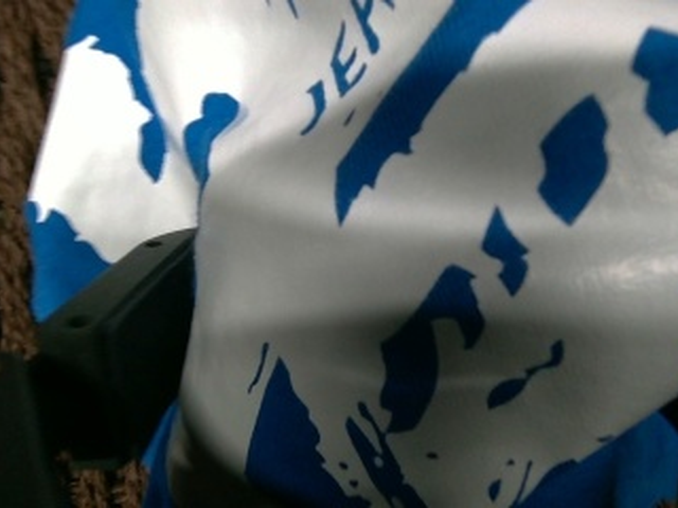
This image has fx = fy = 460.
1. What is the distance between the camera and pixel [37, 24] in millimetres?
It's roughly 107 mm from the lens.
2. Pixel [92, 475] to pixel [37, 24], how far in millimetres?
108 mm
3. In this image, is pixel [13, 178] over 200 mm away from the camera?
No
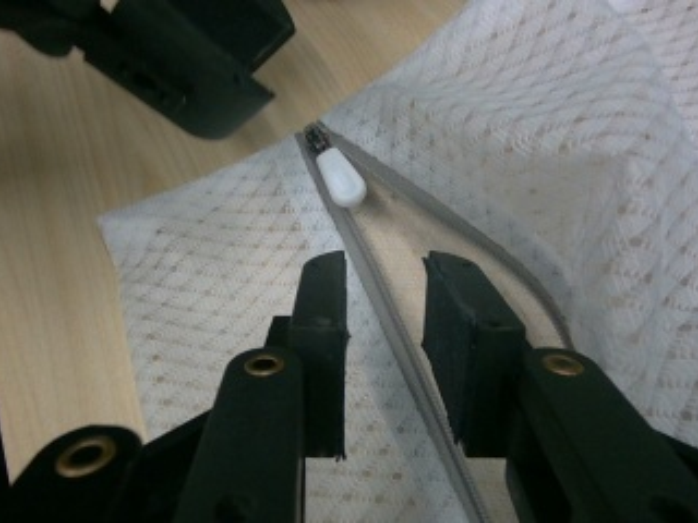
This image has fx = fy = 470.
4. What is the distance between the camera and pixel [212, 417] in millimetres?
It's roughly 61 mm from the lens.
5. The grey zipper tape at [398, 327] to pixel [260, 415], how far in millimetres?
73 mm
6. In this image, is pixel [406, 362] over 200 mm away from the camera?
No
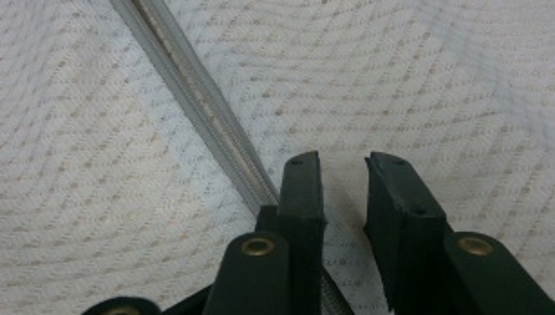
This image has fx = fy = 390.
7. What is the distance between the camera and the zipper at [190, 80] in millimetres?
It's roughly 136 mm from the lens.
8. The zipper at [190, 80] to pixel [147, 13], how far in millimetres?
32 mm
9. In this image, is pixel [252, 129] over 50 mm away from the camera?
Yes
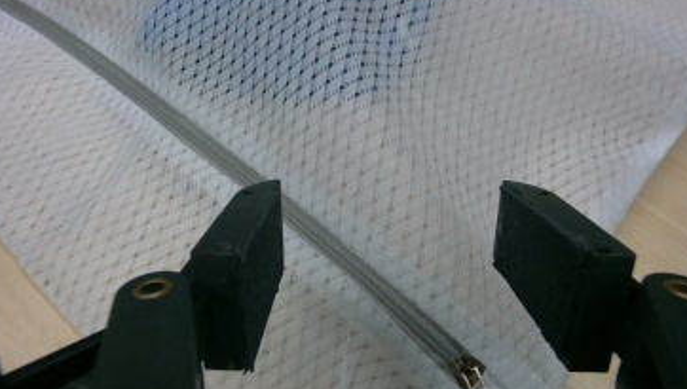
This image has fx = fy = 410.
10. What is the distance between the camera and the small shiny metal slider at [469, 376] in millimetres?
It's roughly 149 mm from the lens.
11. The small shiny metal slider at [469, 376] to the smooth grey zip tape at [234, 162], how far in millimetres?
133 mm
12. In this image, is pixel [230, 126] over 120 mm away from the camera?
Yes
